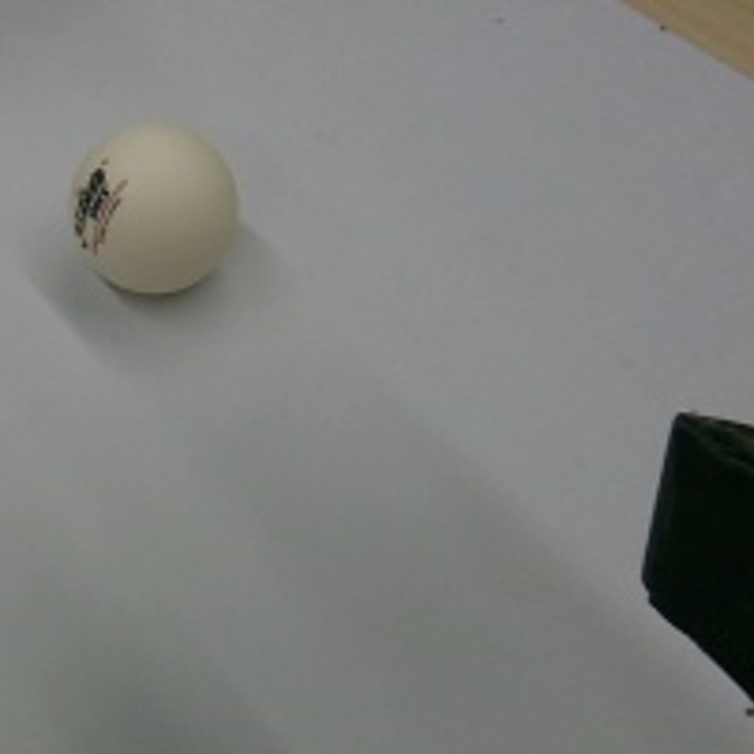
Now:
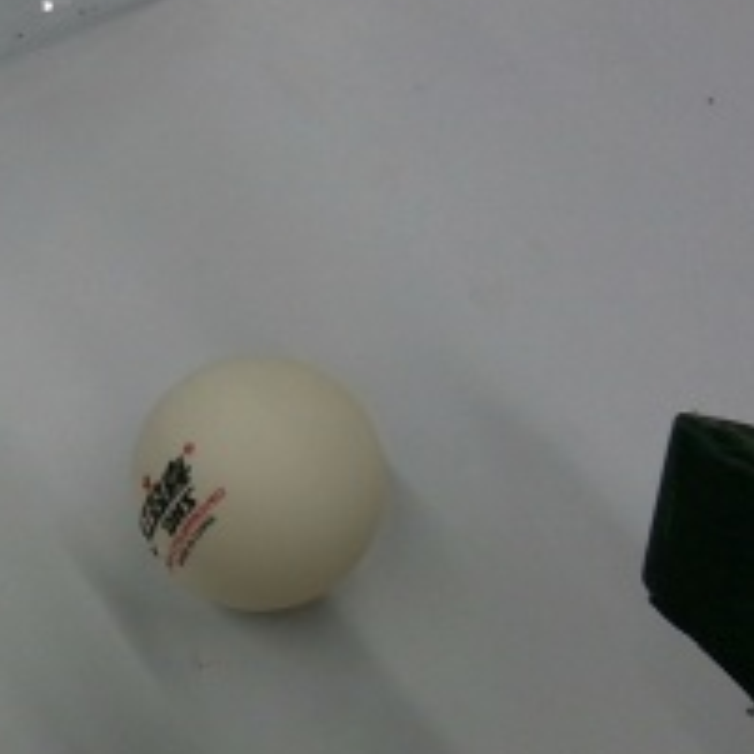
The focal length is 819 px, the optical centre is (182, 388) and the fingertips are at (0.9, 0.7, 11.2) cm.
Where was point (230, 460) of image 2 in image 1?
[132, 164]
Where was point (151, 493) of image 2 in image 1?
[82, 196]
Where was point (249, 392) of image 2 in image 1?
[145, 132]
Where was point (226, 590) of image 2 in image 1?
[131, 260]
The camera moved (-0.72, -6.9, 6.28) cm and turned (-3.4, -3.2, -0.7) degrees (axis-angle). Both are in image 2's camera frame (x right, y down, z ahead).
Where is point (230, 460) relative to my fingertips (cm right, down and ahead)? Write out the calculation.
Match in image 1: (132, 164)
Lens distortion: small
Corrected for the turn = (132, 164) rotated by (3.4, 3.2, 0.7) degrees = (180, 111)
Shift in y = 111 - 460 = -349 px
Pixels from centre = 111 - 388 = -277 px
Depth = (focal length * move down - pixels from centre * move ahead) / shift = (819 * (-6.9) - (-277) * 6.28) / (-349) = (-5651.1 - (-1739.56)) / (-349) = -3911.54 / (-349) = 11.2 cm
Right of the camera = (x - centre x) * depth / focal length = (230 - 182) * 11.2 / 819 = 0.7 cm
Down from the camera = (y - centre y) * depth / focal length = (460 - 388) * 11.2 / 819 = 1.0 cm
From the fingertips = (right, down, depth) - fingertips = (0.7, 1.0, 11.2) - (0.9, 0.7, 11.2) = (-0.2, 0.3, 0.0) cm
Would closing now pinch that exact spot? yes
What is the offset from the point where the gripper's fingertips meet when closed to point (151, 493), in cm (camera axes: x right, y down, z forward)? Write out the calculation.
Match in image 1: (82, 196)
Lens distortion: small
Corrected for the turn = (82, 196) rotated by (3.4, 3.2, 0.7) degrees = (130, 144)
Shift in y = 144 - 493 = -349 px
Pixels from centre = 144 - 388 = -244 px
Depth = (focal length * move down - pixels from centre * move ahead) / shift = (819 * (-6.9) - (-244) * 6.28) / (-349) = (-5651.1 - (-1532.32)) / (-349) = -4118.78 / (-349) = 11.8 cm
Right of the camera = (x - centre x) * depth / focal length = (151 - 182) * 11.8 / 819 = -0.4 cm
Down from the camera = (y - centre y) * depth / focal length = (493 - 388) * 11.8 / 819 = 1.5 cm
From the fingertips = (right, down, depth) - fingertips = (-0.4, 1.5, 11.8) - (0.9, 0.7, 11.2) = (-1.3, 0.8, 0.6) cm
Would closing now pinch that exact spot? yes
